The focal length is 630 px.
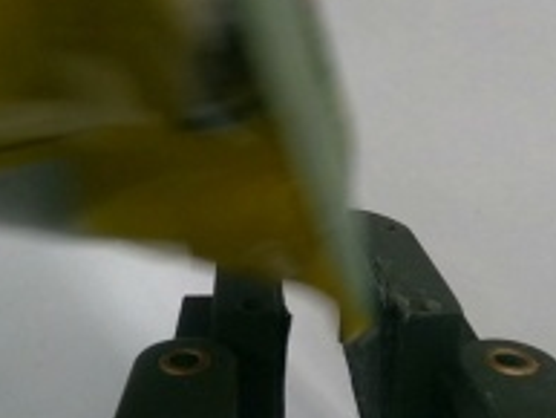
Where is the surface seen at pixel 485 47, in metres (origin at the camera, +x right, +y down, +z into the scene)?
(0.066, -0.052, 0.204)

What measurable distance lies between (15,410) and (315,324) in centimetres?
7.1

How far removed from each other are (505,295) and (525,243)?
0.053 ft

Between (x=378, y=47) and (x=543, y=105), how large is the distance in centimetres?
5.8

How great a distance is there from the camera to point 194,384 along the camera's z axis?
2.67 inches

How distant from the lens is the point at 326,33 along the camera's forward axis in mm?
220

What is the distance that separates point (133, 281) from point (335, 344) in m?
0.06

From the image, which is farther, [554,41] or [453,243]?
[554,41]

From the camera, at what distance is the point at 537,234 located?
0.495 feet

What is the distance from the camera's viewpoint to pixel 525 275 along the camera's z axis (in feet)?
0.47

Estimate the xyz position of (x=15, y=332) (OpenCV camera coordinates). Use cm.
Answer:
(-6.6, 3.1, 15.4)

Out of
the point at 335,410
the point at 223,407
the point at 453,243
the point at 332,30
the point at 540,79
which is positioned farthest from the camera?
the point at 332,30

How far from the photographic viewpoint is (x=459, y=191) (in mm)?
164

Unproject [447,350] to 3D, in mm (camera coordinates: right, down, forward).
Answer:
(21, 17, 76)

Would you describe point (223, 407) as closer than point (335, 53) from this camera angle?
Yes

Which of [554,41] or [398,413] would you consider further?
[554,41]

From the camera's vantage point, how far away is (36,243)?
174 millimetres

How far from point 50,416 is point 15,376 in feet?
0.05

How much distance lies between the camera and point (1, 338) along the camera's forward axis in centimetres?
15.3

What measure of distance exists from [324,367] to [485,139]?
0.08 meters

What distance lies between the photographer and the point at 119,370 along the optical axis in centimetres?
14.2

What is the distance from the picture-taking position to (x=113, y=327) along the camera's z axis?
15.1 cm

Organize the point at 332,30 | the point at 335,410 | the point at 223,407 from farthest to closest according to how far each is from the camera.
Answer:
1. the point at 332,30
2. the point at 335,410
3. the point at 223,407
